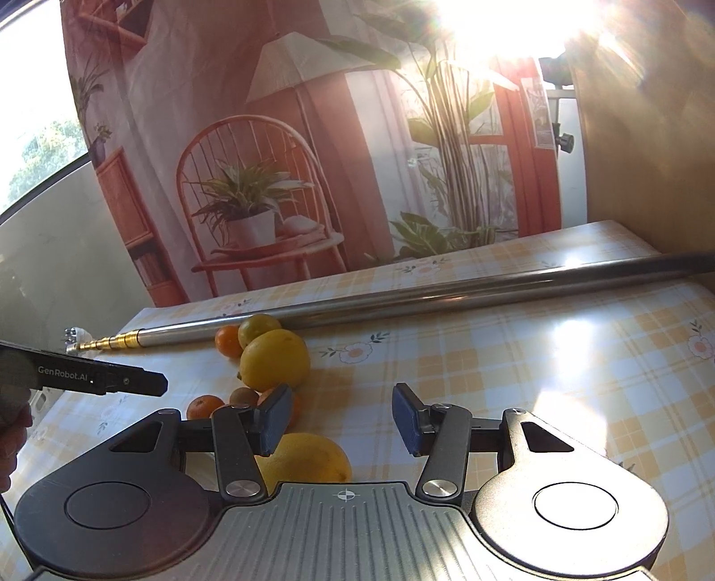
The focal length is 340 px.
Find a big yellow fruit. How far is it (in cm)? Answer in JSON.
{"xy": [276, 358], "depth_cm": 26.6}
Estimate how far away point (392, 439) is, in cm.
21.6
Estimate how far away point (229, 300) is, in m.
0.529
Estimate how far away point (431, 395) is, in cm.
23.9
